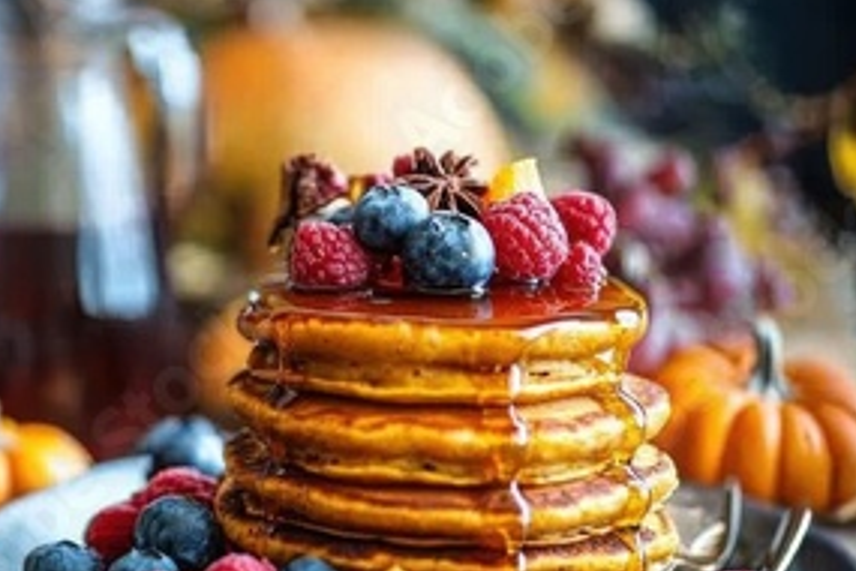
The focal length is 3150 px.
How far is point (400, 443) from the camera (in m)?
0.669
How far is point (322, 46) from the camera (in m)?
1.119
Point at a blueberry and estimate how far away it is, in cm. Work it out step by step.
Pixel: (449, 253)
Edges: (400, 256), (494, 253)
Apparent size = sqrt((494 - 400)^2 + (256 - 253)^2) = 94 px
Physical size: about 2.0 cm
Depth = focal length * physical size / apparent size = 3150 * 2.0 / 94 = 67.0 cm
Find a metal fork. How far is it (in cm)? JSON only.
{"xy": [731, 551], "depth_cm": 77.3}
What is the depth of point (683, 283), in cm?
97.2
